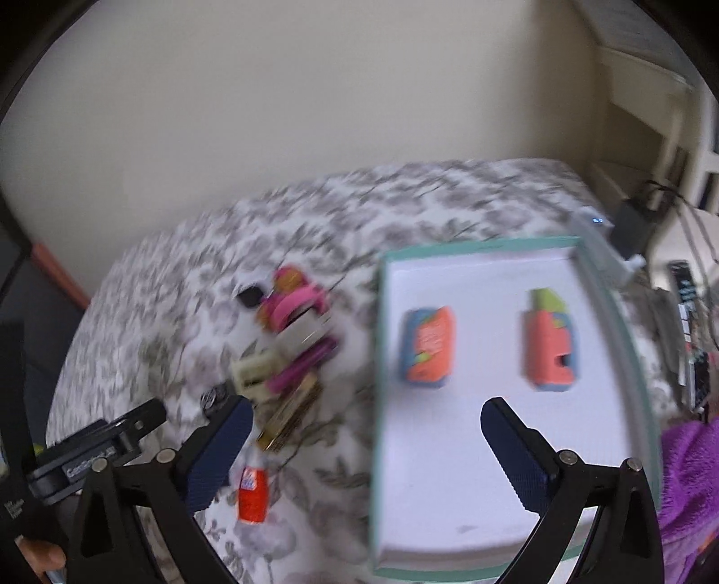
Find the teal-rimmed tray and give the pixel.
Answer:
(476,435)

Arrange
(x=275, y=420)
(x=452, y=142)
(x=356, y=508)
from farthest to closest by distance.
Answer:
1. (x=452, y=142)
2. (x=275, y=420)
3. (x=356, y=508)

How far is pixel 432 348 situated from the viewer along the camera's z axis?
215 millimetres

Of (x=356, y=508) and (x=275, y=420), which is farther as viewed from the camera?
(x=275, y=420)

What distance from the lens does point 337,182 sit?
0.448 m

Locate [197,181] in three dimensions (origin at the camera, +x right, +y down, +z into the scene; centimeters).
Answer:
(-37.8, -30.7, 49.1)

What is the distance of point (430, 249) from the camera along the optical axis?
0.273 m

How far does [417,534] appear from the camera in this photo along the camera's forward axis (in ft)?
0.504

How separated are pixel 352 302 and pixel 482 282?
0.451 ft

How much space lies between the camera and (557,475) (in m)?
0.054

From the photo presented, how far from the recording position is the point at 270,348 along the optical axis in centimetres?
28.3

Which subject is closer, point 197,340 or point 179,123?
point 197,340

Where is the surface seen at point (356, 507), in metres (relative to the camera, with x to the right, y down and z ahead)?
(-0.006, 0.150, 0.179)

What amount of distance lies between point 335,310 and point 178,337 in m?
0.242

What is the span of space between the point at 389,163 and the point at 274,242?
0.830ft

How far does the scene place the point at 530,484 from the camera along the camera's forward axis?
61 mm

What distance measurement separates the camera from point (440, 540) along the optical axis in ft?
0.480

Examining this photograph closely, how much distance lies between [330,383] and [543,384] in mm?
183
